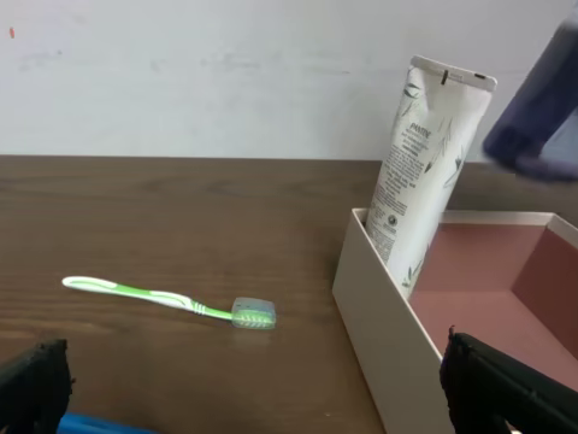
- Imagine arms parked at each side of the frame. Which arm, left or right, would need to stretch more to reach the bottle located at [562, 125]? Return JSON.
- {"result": "left"}
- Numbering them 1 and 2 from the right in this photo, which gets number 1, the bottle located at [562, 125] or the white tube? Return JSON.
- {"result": "the bottle"}
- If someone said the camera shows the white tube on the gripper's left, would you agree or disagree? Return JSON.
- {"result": "disagree"}
